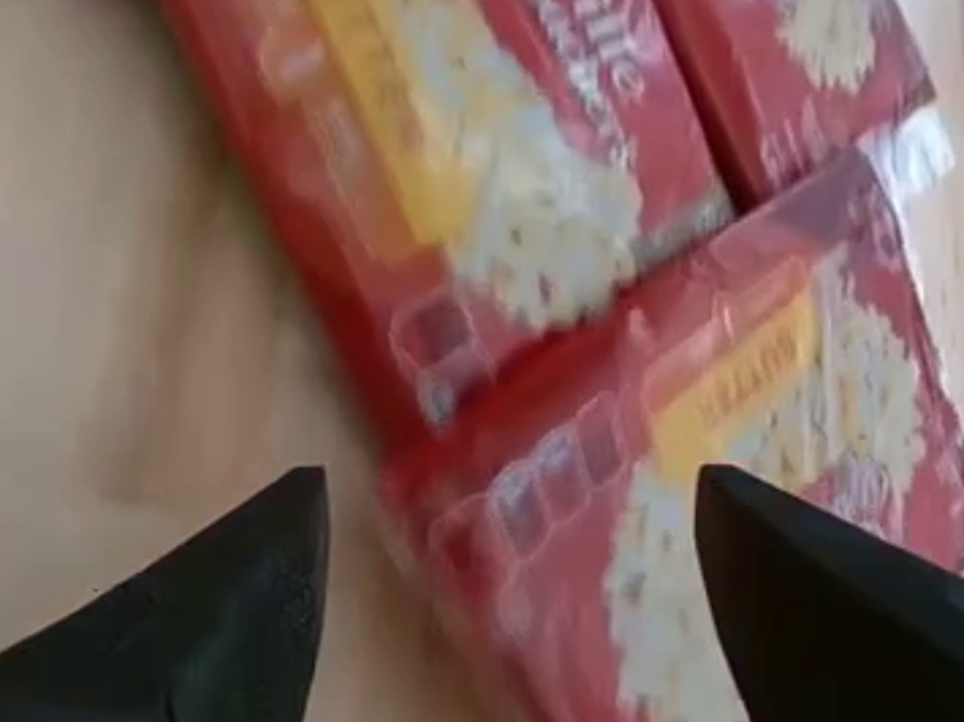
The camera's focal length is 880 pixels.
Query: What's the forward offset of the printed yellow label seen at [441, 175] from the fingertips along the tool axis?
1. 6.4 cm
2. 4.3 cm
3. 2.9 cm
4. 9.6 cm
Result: 2
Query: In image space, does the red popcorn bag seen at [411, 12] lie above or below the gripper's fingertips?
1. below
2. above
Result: 2
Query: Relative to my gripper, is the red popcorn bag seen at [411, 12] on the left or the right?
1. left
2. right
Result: 1
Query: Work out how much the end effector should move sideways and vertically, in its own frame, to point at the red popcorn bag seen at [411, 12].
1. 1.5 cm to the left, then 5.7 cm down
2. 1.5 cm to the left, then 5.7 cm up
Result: 2
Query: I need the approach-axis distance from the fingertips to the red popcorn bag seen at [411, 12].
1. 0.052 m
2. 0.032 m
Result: 1
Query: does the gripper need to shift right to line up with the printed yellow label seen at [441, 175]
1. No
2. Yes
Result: 1
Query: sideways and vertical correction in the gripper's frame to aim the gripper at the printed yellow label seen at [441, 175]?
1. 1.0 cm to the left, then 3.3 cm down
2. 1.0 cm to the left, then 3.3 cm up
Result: 2
